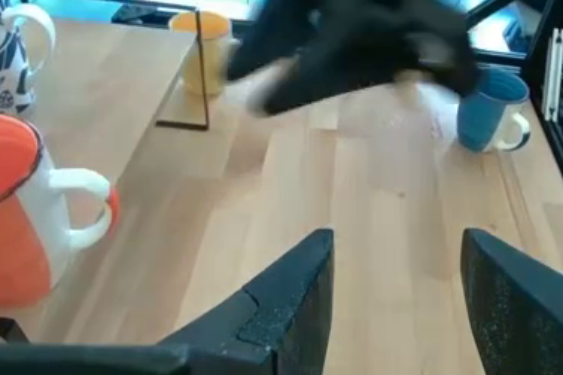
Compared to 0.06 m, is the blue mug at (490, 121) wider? yes
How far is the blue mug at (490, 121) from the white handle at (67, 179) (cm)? around 51.7 cm
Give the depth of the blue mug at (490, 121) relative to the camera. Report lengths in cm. around 65.2 cm
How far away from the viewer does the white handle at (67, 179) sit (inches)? around 11.1 in
